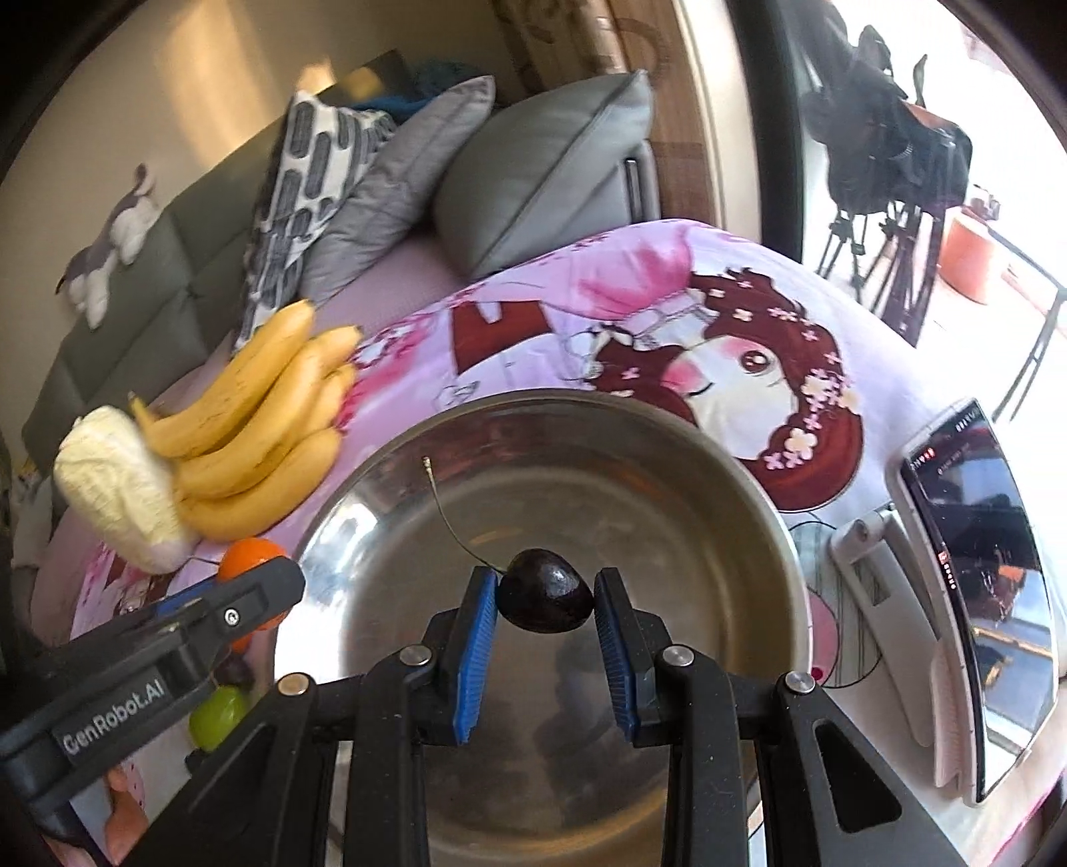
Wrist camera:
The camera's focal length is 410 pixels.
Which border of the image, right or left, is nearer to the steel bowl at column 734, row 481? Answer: Right.
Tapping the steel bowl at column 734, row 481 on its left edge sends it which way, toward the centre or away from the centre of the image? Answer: Away from the centre.
